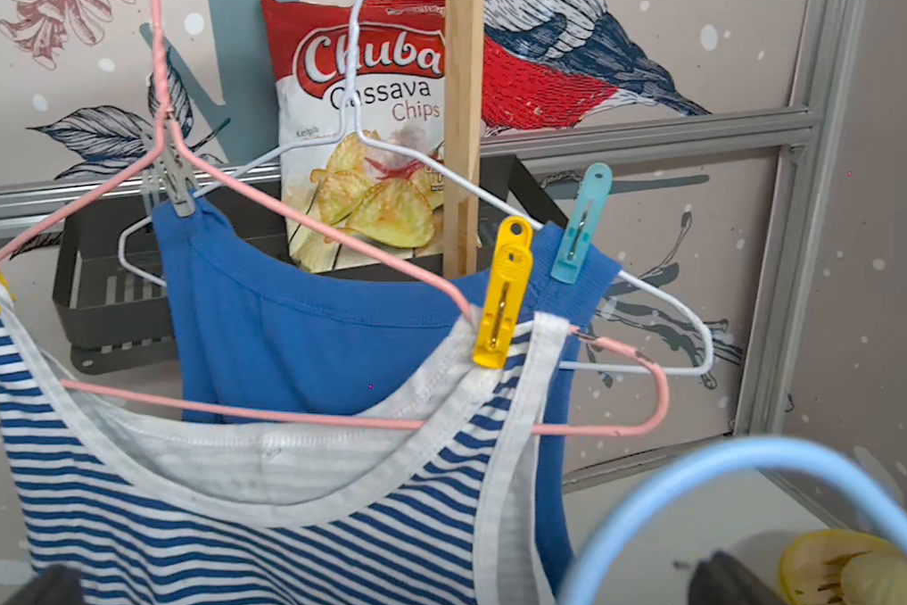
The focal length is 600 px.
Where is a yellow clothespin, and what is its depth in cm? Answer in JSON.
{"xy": [508, 277], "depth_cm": 21.9}
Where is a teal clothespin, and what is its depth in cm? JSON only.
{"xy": [597, 181], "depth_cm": 28.4}
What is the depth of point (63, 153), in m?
0.533
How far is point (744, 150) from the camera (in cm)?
73.3
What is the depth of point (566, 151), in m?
0.600
